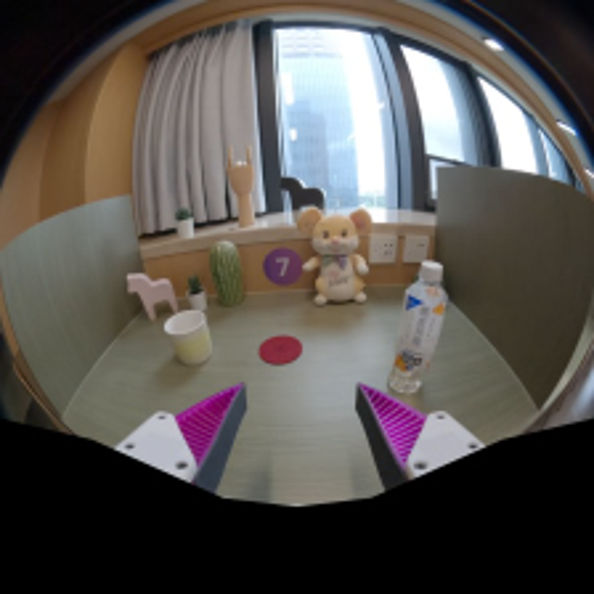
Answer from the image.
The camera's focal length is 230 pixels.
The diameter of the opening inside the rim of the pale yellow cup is 0.087 m.
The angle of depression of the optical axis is 26°.
